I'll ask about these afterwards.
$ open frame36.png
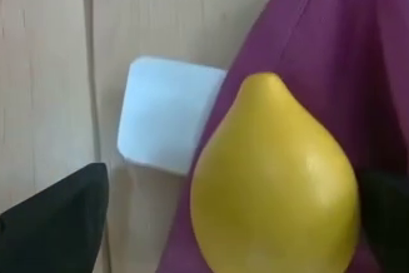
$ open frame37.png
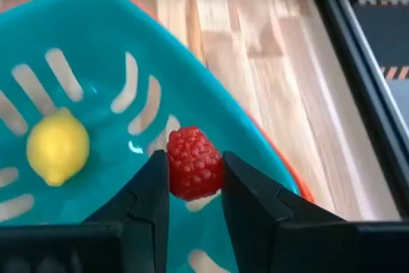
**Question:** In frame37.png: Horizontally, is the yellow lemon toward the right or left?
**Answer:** Left.

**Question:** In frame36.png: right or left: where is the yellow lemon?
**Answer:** Right.

